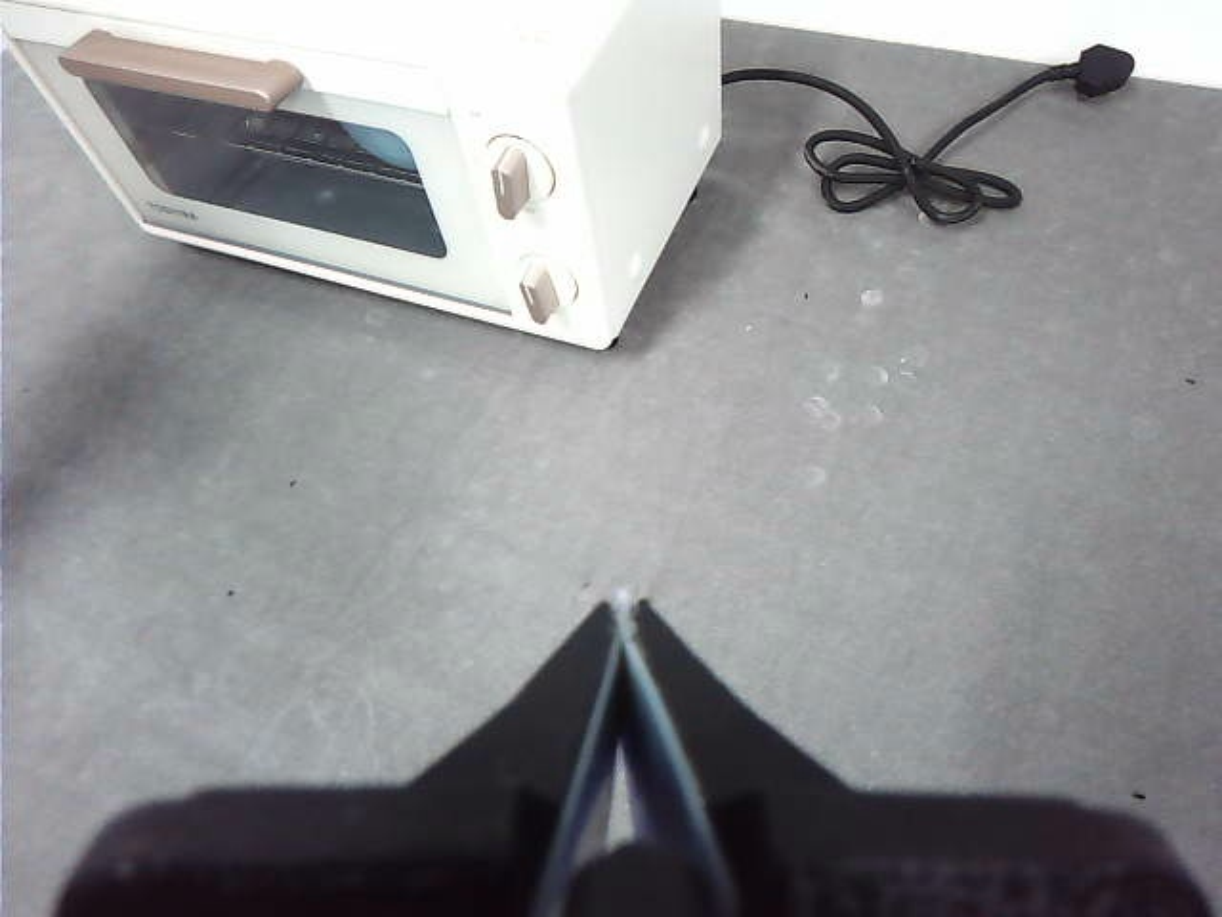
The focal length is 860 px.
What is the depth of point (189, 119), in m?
0.502
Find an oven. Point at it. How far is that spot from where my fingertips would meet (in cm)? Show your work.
Where the fingertips would meet: at (625, 621), depth ≈ 13.4 cm
Oven: at (411, 144), depth ≈ 43.4 cm
Forward = object depth - fingertip depth = 43.4 - 13.4 = 30.0 cm
Right of the fingertips ≈ -10.8 cm
Down from the fingertips ≈ -18.2 cm
Total distance = √(forward² + right² + down²) = √(30.0² + (-10.8)² + (-18.2)²) = 36.7 cm
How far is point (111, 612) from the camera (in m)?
0.476
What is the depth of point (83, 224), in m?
0.663
